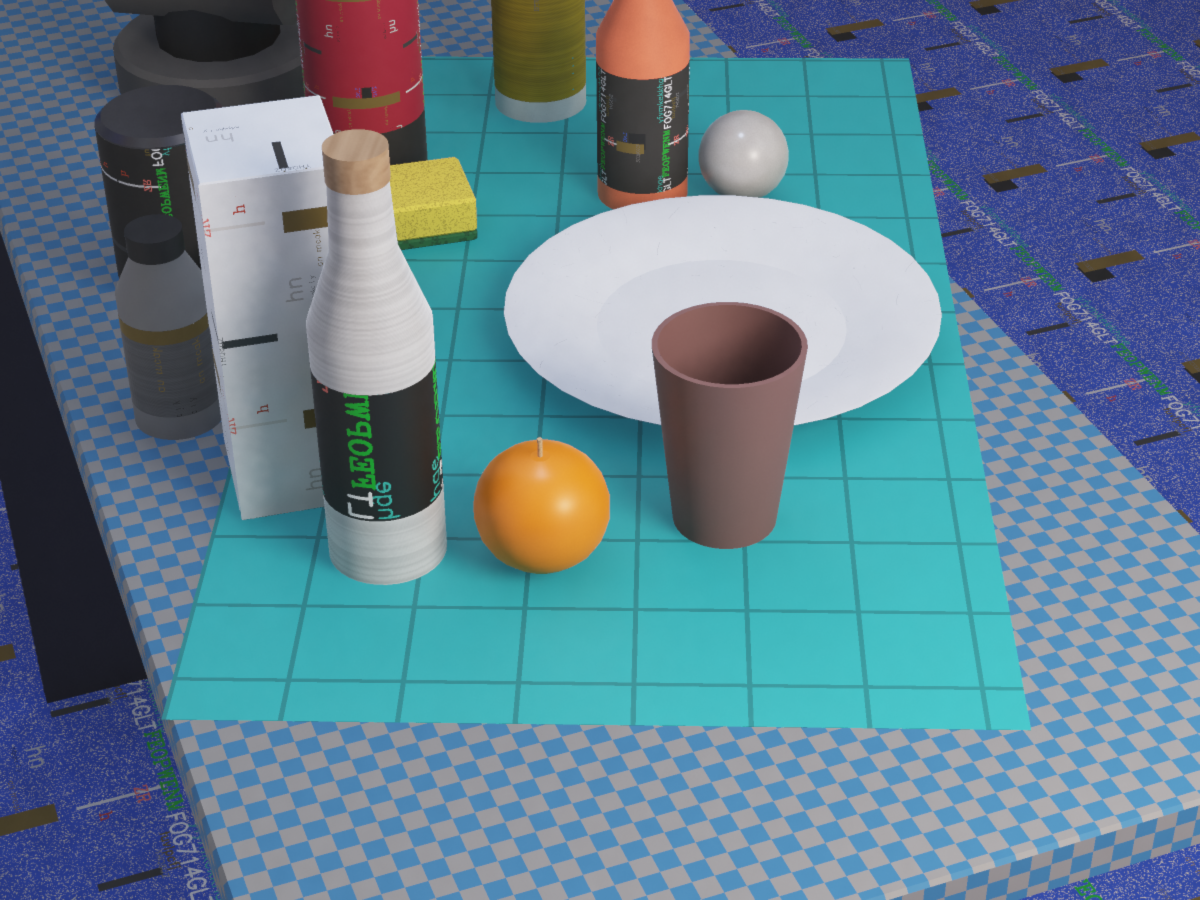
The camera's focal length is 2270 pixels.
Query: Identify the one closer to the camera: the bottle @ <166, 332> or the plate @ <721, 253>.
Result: the bottle
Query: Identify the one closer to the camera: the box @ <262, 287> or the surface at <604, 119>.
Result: the box @ <262, 287>
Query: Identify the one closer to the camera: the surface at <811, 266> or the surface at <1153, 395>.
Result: the surface at <811, 266>
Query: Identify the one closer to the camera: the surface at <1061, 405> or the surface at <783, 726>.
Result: the surface at <783, 726>
